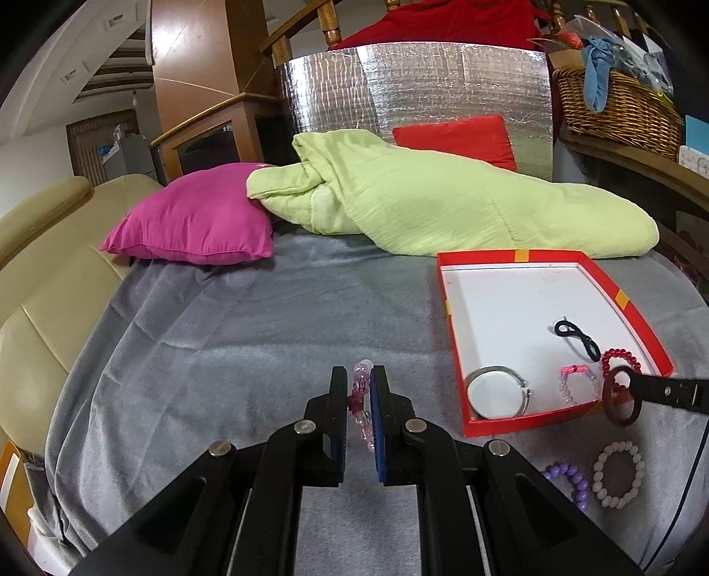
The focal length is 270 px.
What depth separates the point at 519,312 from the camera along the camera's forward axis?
11.48 inches

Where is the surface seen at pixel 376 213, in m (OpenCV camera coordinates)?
(0.035, -0.143, 0.413)

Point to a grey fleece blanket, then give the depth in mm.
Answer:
[212, 336], 365 mm

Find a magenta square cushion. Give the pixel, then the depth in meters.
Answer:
(195,226), 0.450 meters

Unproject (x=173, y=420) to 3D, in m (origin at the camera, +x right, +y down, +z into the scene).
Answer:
(-0.213, 0.137, 0.247)

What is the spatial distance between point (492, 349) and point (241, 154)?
2.968ft

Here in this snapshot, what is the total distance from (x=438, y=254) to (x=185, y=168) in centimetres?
99.3

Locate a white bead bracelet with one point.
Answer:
(618,474)

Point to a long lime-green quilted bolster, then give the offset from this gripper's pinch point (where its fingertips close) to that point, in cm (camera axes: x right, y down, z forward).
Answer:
(443,208), offset (14.4, -18.9, 27.4)

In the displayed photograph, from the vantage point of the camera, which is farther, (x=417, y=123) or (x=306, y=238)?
(x=417, y=123)

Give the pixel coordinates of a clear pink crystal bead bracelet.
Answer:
[360,401]

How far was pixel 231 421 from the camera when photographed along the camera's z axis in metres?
0.242

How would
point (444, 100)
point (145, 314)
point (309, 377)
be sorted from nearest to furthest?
1. point (309, 377)
2. point (145, 314)
3. point (444, 100)

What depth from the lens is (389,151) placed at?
0.452 metres

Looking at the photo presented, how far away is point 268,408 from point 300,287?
23.1cm

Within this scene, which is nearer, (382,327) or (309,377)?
(309,377)

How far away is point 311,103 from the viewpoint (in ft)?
2.642

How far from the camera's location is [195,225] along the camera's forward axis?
0.450 meters

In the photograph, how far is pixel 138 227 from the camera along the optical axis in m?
0.409

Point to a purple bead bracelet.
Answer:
[569, 480]

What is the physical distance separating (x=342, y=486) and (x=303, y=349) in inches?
6.72

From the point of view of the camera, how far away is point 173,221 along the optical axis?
1.422 feet

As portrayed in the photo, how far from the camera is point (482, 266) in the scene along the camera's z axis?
37.8 cm
